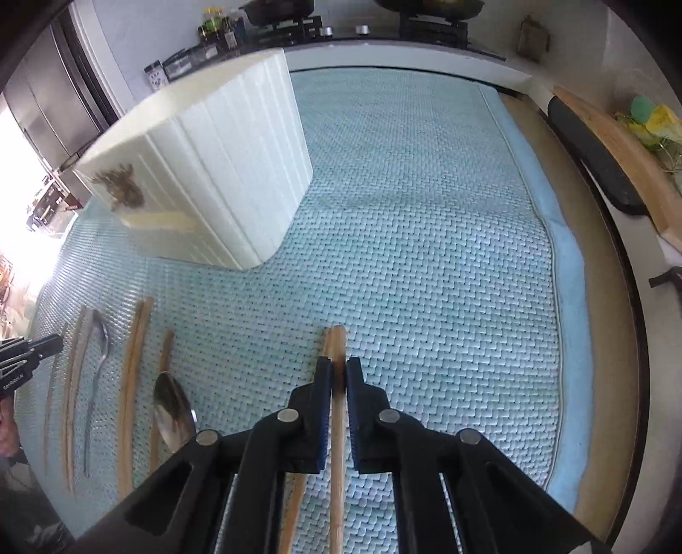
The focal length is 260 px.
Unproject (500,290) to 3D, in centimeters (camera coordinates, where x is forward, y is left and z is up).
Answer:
(15.8, -11.4, 0.3)

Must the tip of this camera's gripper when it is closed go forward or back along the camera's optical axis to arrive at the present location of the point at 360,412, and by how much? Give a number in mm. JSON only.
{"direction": "back", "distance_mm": 51}

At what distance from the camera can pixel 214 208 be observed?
4.67 inches

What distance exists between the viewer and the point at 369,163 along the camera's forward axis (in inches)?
8.95

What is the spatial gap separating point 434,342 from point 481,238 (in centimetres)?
9.3

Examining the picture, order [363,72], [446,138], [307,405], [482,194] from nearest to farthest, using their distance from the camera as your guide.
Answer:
[307,405], [482,194], [446,138], [363,72]

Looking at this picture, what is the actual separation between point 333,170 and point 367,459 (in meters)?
0.234

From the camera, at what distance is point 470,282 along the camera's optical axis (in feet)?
0.536

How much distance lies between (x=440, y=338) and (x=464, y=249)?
0.072 m

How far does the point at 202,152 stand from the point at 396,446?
13.3cm

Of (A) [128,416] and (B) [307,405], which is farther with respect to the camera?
(A) [128,416]

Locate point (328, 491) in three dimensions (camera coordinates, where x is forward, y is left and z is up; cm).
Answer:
(11.9, 0.5, -11.2)

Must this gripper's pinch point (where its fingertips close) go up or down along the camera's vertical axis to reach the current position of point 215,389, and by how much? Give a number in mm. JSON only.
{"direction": "down", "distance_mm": 26}

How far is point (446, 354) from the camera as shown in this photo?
0.146 meters

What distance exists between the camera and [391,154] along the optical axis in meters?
0.232

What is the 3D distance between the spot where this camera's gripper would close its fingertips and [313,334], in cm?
3.8

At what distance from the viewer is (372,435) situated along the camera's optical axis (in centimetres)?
7.0

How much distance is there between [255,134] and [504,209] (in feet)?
0.670

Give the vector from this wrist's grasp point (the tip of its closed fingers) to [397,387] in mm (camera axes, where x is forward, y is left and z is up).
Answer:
(13, -34, -17)

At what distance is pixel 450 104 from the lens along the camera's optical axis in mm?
281

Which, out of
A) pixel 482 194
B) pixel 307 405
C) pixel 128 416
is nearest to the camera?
pixel 307 405

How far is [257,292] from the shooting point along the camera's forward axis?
0.180 m

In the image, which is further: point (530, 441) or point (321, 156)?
point (321, 156)

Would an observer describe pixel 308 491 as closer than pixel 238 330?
Yes

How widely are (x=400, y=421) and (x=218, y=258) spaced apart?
15.2 centimetres

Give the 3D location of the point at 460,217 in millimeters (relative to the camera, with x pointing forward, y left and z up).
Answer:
(187, -99, 62)

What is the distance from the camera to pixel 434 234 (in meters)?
0.183
